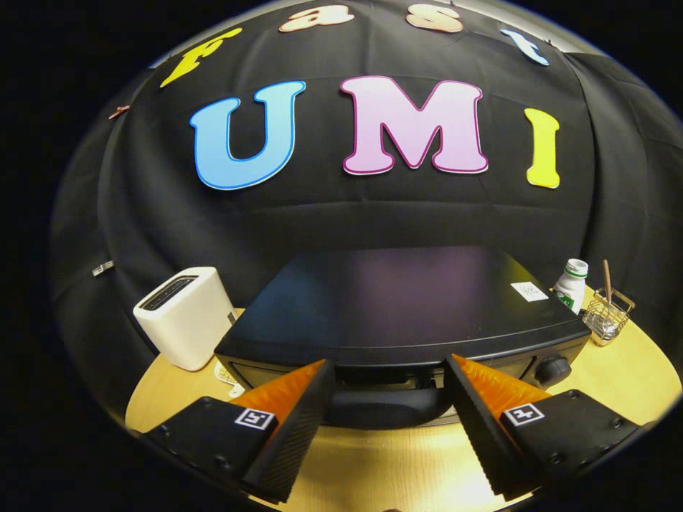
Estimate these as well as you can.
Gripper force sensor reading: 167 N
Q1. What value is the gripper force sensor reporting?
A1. The gripper force sensor is reporting 167 N.

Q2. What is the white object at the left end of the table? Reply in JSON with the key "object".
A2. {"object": "toaster"}

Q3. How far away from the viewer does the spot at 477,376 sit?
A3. 0.090 m.

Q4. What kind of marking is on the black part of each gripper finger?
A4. black-and-white square marker

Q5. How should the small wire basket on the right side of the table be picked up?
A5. Grip it gently and keep it level so that nothing inside falls out.

